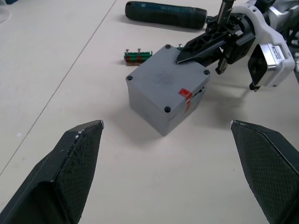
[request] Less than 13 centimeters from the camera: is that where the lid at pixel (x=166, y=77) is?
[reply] no
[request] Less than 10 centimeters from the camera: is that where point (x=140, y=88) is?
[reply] no
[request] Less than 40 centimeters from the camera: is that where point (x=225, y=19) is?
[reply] yes
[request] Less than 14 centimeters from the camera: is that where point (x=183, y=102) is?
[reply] no
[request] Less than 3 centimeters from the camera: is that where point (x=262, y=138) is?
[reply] no
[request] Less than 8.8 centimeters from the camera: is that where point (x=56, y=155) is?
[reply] yes
